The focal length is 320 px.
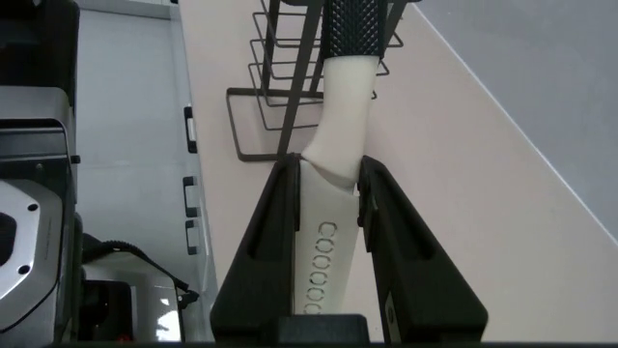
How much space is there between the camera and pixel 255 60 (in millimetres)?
471

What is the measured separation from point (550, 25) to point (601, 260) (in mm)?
401

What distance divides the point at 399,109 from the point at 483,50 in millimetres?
325

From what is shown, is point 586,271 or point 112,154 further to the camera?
point 112,154

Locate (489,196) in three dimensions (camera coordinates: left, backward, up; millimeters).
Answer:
(-245, -418, -30)

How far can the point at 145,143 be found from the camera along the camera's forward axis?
126.8 centimetres

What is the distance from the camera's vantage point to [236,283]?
0.233 ft

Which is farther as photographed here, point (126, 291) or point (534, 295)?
point (126, 291)

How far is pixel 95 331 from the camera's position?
725 millimetres

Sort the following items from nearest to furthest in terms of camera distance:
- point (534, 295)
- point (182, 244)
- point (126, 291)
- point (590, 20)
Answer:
1. point (534, 295)
2. point (590, 20)
3. point (126, 291)
4. point (182, 244)

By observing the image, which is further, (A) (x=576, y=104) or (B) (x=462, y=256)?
(A) (x=576, y=104)

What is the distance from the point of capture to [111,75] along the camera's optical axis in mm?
1449

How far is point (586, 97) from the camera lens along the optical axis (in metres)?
0.510

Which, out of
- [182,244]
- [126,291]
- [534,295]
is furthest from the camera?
[182,244]

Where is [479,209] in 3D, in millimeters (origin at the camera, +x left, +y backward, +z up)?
(-223, -403, -45)

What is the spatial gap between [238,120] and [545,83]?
1.811ft

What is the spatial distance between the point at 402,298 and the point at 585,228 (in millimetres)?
505

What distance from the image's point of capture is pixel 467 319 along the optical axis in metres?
0.064

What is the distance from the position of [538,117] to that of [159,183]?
115.2cm

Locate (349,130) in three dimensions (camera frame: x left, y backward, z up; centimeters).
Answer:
(-1.5, -10.9, 1.5)

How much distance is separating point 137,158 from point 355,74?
1316 millimetres

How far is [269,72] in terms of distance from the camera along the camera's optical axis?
1.374ft

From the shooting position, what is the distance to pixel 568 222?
0.422 m
